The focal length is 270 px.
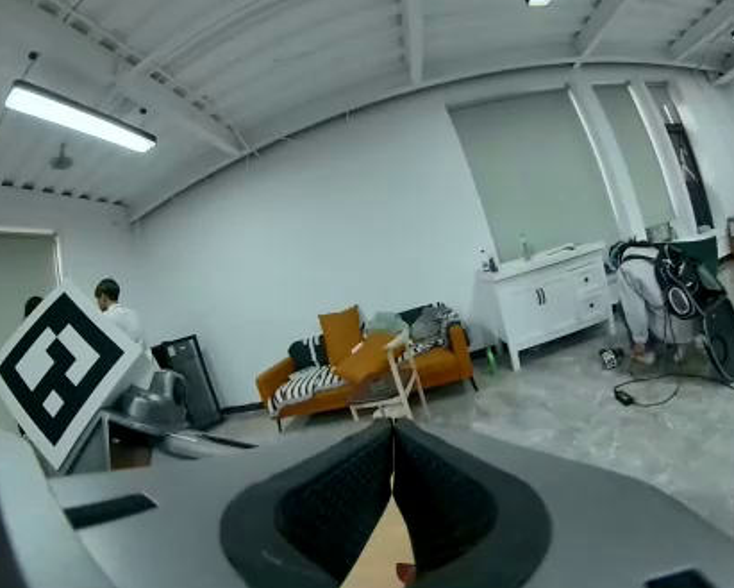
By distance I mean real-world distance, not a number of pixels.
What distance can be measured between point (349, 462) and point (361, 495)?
1.7cm

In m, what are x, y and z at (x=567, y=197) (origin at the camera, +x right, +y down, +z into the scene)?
(2.031, -0.995, 2.229)

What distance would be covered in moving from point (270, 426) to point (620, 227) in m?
4.19

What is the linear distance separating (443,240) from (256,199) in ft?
6.53

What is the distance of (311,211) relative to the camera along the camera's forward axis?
2.61 m

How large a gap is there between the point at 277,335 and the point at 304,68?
8.267 feet

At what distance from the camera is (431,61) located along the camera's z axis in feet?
6.83

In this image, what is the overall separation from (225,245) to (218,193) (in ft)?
2.01

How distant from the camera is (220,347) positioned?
9.405ft

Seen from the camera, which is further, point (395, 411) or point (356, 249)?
point (356, 249)

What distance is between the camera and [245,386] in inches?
112.31

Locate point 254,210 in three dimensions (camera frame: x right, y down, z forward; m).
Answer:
(-1.206, -0.884, 2.712)

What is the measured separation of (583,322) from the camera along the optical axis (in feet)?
5.85

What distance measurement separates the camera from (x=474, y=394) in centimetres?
182.0

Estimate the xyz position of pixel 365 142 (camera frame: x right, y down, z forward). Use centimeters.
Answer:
(-3.8, -151.3, 247.0)

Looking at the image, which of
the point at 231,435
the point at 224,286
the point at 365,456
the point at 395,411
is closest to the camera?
the point at 365,456

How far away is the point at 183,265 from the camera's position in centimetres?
289.9

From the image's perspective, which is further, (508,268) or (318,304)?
(318,304)

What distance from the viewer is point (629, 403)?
0.98 m

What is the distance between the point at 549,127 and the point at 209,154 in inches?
146.06

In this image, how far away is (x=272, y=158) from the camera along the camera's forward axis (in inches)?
104.26

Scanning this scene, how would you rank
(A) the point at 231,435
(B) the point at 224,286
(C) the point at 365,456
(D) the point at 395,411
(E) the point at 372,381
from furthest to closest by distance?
1. (B) the point at 224,286
2. (A) the point at 231,435
3. (D) the point at 395,411
4. (E) the point at 372,381
5. (C) the point at 365,456

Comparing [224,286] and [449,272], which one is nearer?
[449,272]
